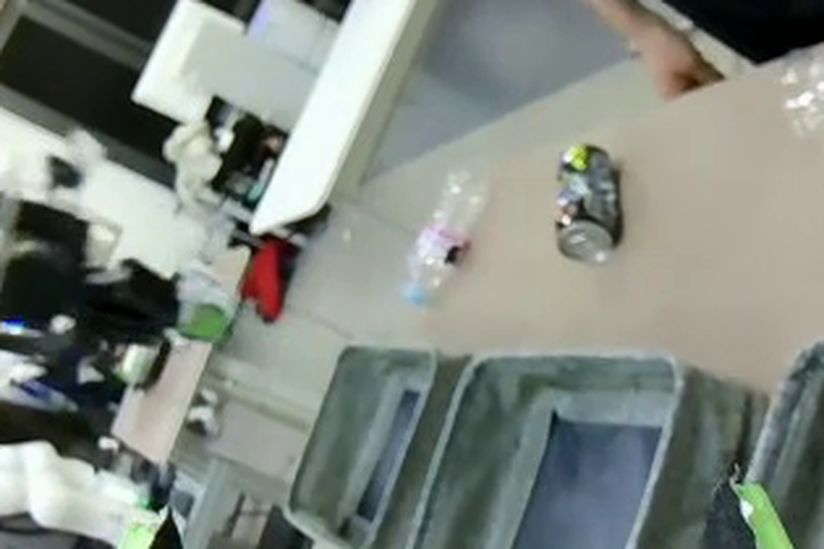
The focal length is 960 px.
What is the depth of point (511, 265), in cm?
104.5
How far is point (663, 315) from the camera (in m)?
0.754
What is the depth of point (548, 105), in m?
3.315
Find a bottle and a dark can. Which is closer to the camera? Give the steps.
Bottle: at (440, 244), depth ≈ 115.4 cm
Dark can: at (587, 205), depth ≈ 86.3 cm
Depths: 86.3 < 115.4
Answer: dark can
